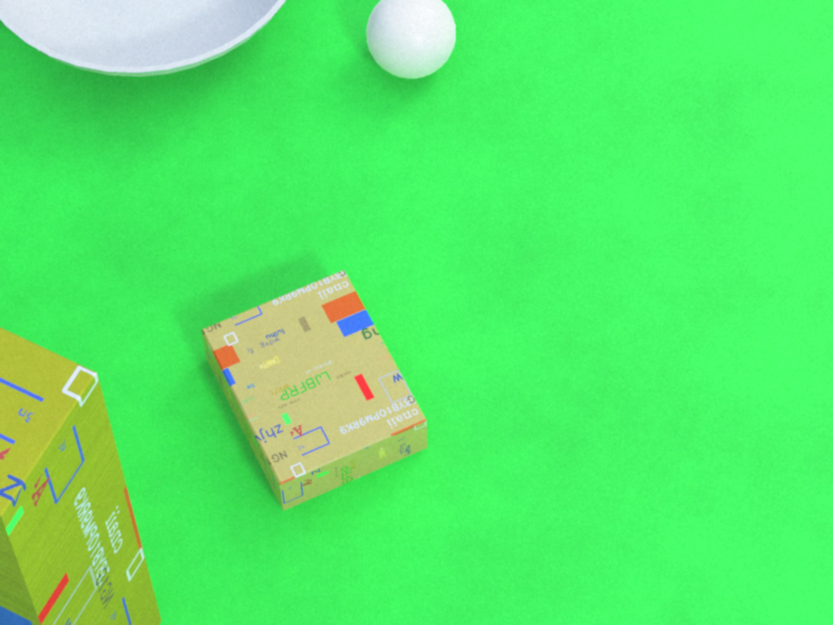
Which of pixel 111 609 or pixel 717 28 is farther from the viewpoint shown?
pixel 717 28

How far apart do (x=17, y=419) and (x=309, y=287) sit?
10.78 inches

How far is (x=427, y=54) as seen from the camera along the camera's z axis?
3.927ft

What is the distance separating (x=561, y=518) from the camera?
111.0 centimetres

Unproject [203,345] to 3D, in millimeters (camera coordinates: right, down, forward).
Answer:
(-97, 15, 1155)

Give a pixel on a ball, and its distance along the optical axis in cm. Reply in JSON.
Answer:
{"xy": [411, 36], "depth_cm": 119.2}

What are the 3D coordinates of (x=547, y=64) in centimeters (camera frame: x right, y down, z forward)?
(6.3, -12.0, 122.9)

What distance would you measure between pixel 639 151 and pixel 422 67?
0.110 m

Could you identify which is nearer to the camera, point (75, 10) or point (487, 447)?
point (487, 447)

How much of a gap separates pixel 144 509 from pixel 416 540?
0.120 meters

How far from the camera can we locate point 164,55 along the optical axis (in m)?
1.225

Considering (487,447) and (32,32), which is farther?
(32,32)

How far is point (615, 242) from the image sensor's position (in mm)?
1179

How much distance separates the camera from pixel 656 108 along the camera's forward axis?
1.216 m

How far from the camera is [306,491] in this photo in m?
1.107

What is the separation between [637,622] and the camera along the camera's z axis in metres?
1.085

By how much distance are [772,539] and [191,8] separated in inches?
15.30

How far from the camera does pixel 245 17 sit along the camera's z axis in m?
1.230
